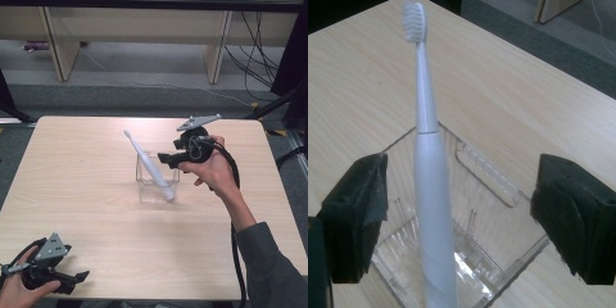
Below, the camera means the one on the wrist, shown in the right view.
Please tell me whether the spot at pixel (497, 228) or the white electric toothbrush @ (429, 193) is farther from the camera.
spot at pixel (497, 228)

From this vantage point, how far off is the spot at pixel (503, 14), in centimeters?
170.3

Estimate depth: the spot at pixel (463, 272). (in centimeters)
24.6

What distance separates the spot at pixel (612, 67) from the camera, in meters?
1.465

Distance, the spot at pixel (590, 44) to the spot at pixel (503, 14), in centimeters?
52.5

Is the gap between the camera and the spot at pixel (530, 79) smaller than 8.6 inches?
no

